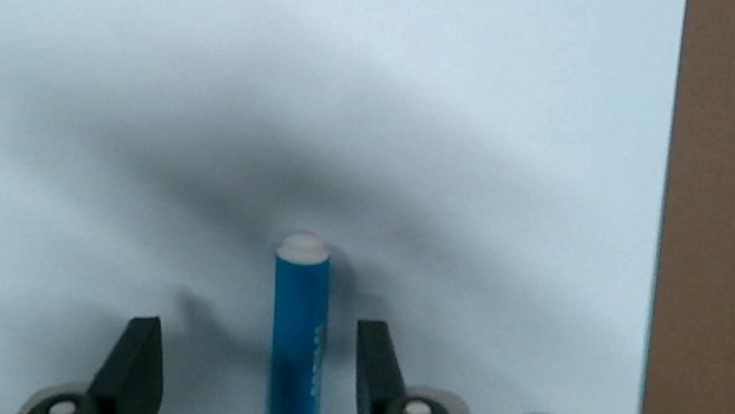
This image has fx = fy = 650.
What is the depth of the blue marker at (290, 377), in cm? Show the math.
Actual span ≈ 1.5 cm
Opposite edges: (270, 377), (320, 379)
Span in pixels = √((320 − 270)² + (379 − 377)²) = 50 px
Depth = focal length × actual span / span in pixels = 650 × 1.5 / 50 = 19.5 cm
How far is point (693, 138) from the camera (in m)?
0.20
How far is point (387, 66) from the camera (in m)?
0.19
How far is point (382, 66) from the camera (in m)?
0.19
